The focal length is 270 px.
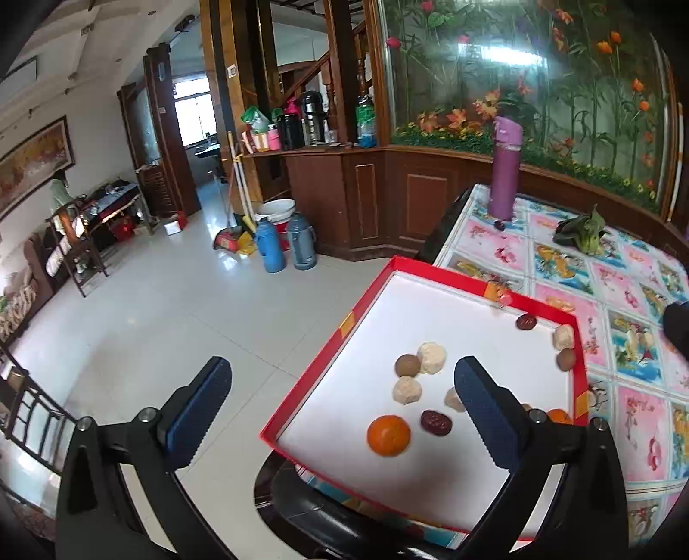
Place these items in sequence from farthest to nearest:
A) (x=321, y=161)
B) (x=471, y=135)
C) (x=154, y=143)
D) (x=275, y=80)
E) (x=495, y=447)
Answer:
(x=154, y=143)
(x=275, y=80)
(x=321, y=161)
(x=471, y=135)
(x=495, y=447)

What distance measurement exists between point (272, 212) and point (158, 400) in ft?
4.61

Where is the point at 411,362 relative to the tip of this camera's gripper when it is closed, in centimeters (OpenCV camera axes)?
(6.1, 3.3, 8.7)

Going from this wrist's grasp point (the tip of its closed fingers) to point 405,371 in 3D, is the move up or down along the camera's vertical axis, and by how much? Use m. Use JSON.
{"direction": "down", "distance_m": 0.041}

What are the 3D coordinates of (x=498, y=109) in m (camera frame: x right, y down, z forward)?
(0.770, -0.856, 0.914)

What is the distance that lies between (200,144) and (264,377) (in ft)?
14.91

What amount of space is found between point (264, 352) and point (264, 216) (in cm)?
96.0

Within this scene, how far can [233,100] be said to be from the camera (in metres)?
1.46

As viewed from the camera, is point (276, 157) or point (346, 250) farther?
point (276, 157)

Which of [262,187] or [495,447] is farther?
[262,187]

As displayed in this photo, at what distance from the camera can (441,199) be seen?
1.32 m

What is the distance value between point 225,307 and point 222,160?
48.55 inches

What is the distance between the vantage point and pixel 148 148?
2.81 metres

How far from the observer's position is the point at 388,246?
169.5 centimetres

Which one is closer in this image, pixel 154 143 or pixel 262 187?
pixel 262 187

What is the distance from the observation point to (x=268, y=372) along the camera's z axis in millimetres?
1122

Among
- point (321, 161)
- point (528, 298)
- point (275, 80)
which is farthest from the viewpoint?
point (275, 80)

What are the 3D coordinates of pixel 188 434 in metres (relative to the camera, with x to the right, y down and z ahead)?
(-0.049, 0.048, 0.065)

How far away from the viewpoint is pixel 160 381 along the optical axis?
3.507 feet

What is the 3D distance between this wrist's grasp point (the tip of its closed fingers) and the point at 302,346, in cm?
114.3

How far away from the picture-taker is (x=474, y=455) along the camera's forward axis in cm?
15.9

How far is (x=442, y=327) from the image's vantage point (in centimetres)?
26.9

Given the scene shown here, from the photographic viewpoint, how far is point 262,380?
108.8 centimetres

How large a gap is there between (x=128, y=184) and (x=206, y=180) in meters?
1.35

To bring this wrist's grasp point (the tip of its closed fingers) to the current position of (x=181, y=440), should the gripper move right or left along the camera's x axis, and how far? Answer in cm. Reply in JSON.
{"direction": "left", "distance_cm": 4.9}

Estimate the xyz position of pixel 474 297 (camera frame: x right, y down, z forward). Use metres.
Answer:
(0.162, 0.016, 0.294)

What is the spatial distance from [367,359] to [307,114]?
5.626 ft
